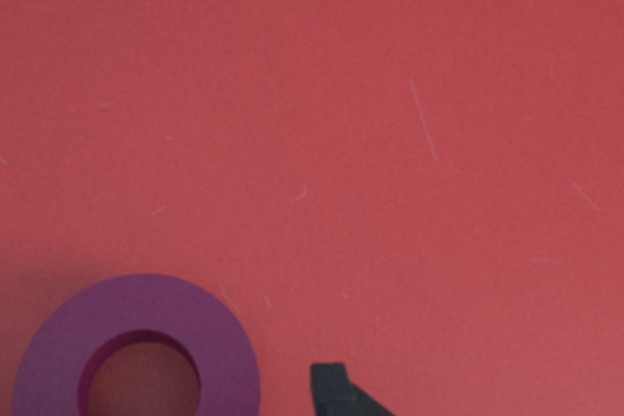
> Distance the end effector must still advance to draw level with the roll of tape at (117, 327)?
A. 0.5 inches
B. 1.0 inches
B
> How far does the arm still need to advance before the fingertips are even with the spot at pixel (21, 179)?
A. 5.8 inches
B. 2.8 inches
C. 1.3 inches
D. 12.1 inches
B
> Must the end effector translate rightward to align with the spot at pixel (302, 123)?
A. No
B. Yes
B
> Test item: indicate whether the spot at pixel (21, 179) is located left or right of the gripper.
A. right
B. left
B
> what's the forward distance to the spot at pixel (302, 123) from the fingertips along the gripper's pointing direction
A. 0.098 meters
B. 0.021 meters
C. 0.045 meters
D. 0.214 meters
A
